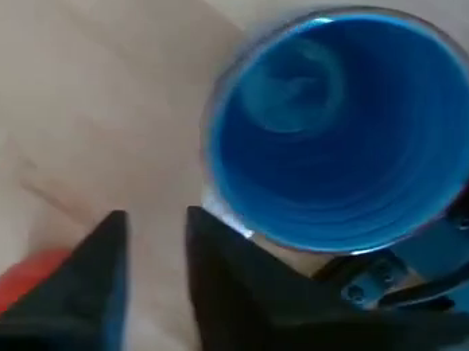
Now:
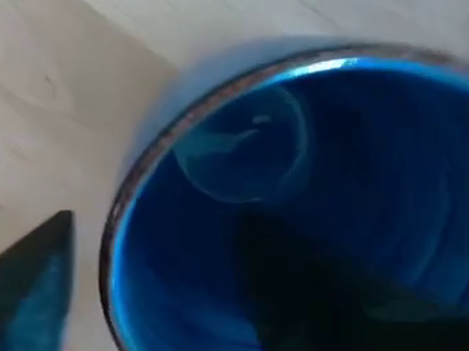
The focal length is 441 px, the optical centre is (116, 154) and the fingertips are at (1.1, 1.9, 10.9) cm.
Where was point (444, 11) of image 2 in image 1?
out of view
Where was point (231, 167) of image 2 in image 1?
[281, 106]
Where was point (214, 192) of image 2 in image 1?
[270, 126]
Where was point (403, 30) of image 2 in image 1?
[421, 8]
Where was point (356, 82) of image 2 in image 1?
[366, 34]
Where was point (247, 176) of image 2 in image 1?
[292, 113]
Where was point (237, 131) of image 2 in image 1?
[287, 77]
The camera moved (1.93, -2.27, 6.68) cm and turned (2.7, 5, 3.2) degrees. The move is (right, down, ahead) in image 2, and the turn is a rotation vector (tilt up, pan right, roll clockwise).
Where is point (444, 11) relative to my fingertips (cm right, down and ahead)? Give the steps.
Same point in image 1: out of view, so can't triangulate
Depth ≈ 15.8 cm
Right of the camera ≈ 11.9 cm
Down from the camera ≈ -5.2 cm
From the fingertips = (right, down, depth) − fingertips = (11.9, -5.2, 15.8) − (1.1, 1.9, 10.9) = (10.8, -7.1, 4.9) cm
Is that point where the fingertips would close? no
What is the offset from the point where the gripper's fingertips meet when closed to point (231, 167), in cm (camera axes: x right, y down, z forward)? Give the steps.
Same point in image 1: (281, 106)
Lens distortion: small
With the camera's turn undone = (281, 106) rotated by (-2.7, -5, -3.2) degrees = (236, 120)
Parallax in y = 120 − 167 = -47 px
Pixels from centre = 120 − 154 = -34 px
Depth = (focal length × move down − pixels from centre × move ahead) ÷ parallax = (441 × (-2.27) − (-34) × 6.68) ÷ (-47) = (-1001.07 − (-227.12)) ÷ (-47) = -773.95 ÷ (-47) = 16.5 cm
Right of the camera = (x − centre x) × depth ÷ focal length = (231 − 116) × 16.5 ÷ 441 = 4.3 cm
Down from the camera = (y − centre y) × depth ÷ focal length = (167 − 154) × 16.5 ÷ 441 = 0.5 cm
From the fingertips = (right, down, depth) − fingertips = (4.3, 0.5, 16.5) − (1.1, 1.9, 10.9) = (3.2, -1.4, 5.6) cm
Is that point where the fingertips would close? no
